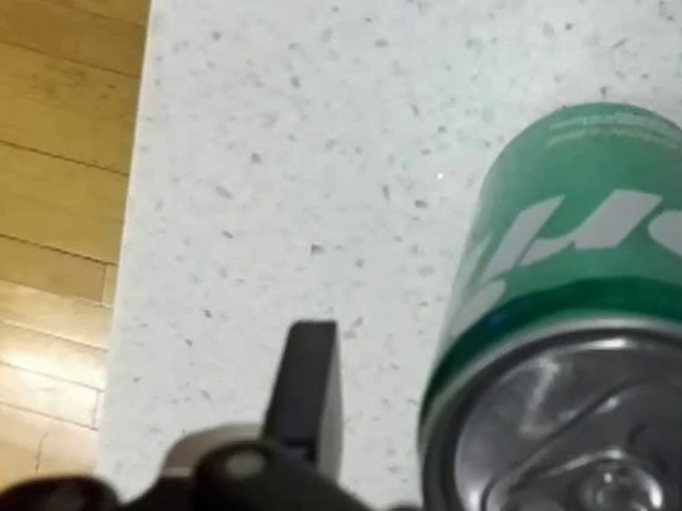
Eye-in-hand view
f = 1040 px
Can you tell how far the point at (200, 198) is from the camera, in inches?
9.9 in
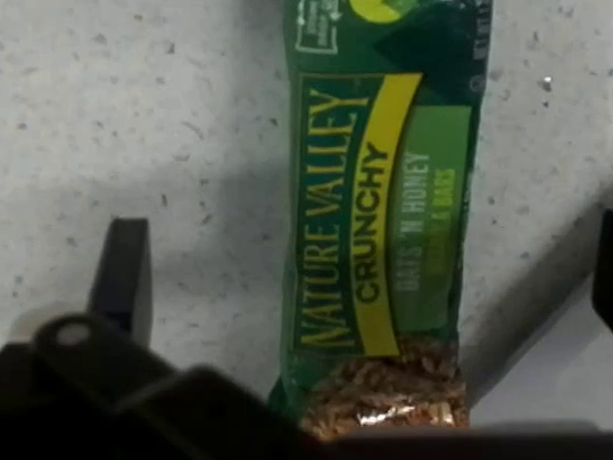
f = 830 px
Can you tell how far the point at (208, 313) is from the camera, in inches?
8.6 in
